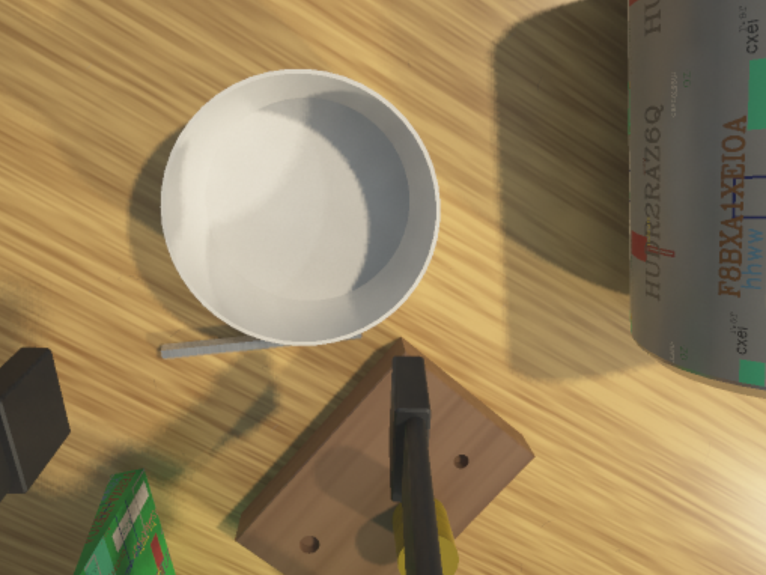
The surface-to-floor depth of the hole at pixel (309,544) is 0.4 cm.
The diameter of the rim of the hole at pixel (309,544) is 0.7 cm.
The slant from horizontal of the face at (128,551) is 90°.
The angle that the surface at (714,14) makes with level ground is 61°.
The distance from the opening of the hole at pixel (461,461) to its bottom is 0.4 cm.
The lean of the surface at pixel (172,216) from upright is 3°.
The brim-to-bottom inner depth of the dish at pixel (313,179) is 2.8 cm.
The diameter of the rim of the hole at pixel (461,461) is 0.5 cm.
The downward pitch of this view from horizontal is 75°.
